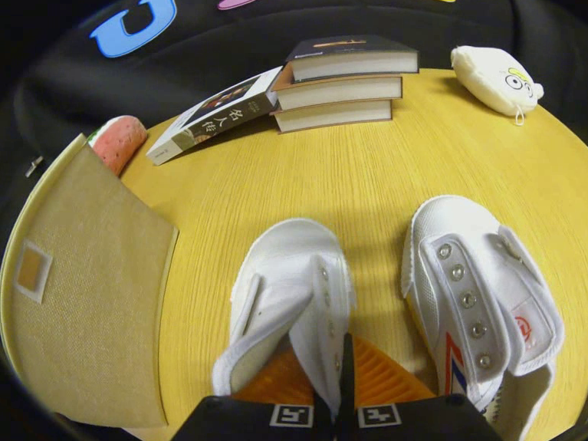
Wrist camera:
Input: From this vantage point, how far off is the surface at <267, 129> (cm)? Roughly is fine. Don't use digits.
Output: Thirty-eight centimetres.
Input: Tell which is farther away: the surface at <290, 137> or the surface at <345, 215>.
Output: The surface at <290, 137>.
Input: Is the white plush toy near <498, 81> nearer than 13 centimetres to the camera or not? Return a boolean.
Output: False
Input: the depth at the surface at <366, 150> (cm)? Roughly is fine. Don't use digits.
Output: Twenty-eight centimetres.
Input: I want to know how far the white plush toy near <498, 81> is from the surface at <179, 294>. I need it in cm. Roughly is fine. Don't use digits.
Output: Fifty-four centimetres.
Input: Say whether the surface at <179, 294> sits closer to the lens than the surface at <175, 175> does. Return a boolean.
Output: True
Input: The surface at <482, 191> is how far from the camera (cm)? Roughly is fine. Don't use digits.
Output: Twenty centimetres.
